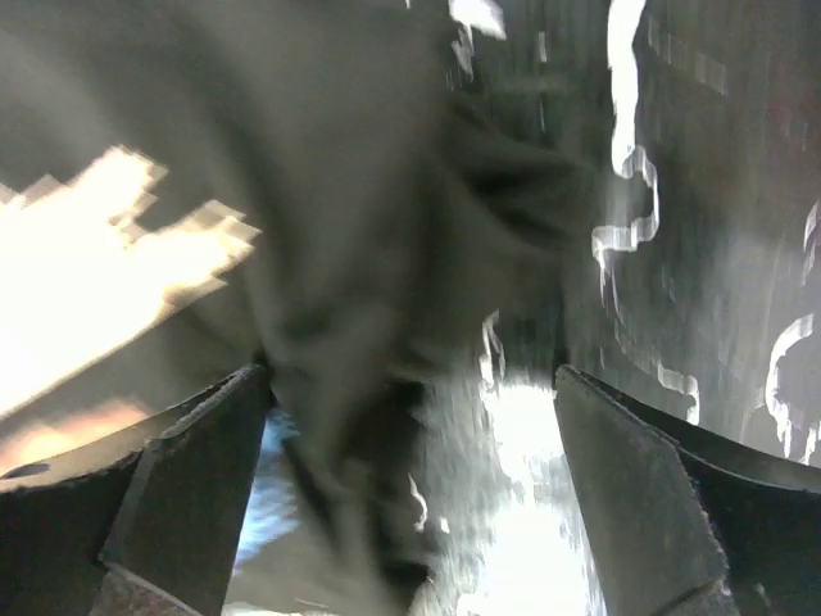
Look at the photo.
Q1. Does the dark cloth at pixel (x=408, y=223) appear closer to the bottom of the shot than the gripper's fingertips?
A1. No.

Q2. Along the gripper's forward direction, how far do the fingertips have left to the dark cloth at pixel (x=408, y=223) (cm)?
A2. 2.8 centimeters.

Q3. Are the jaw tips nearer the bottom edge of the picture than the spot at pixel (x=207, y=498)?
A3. No.

